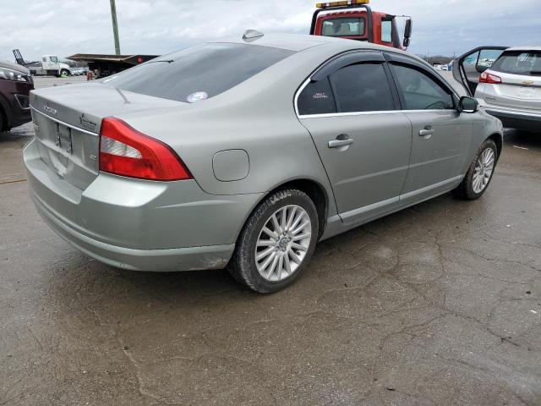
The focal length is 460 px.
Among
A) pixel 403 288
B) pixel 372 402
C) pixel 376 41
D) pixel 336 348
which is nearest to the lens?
pixel 372 402

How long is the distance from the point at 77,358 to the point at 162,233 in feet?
2.48

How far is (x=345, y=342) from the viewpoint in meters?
2.52

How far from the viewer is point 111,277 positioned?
123 inches

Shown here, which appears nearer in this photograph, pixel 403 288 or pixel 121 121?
pixel 121 121

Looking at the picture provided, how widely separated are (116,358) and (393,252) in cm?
223

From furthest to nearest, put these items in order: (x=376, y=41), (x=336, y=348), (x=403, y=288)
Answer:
(x=376, y=41)
(x=403, y=288)
(x=336, y=348)

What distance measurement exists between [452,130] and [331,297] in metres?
2.09

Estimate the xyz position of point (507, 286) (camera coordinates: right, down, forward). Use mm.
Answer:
(1621, 569, 3176)

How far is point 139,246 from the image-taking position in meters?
2.35

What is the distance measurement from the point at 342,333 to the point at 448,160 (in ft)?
7.53

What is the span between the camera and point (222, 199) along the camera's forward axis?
245 cm

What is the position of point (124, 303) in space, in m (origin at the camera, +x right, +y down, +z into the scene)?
(-0.89, 0.61, 2.83)

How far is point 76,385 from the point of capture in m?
2.15

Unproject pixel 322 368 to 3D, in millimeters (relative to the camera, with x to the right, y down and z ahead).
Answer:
(259, 822, 2312)

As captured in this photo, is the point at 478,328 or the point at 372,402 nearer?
the point at 372,402

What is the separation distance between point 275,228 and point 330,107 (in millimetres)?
889

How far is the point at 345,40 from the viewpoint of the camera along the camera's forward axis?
3453 mm

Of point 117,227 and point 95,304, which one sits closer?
point 117,227

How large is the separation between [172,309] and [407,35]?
36.1 feet

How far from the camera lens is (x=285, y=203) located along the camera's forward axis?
2.81 m

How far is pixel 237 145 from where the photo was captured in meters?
2.47

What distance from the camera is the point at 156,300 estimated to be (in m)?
2.87
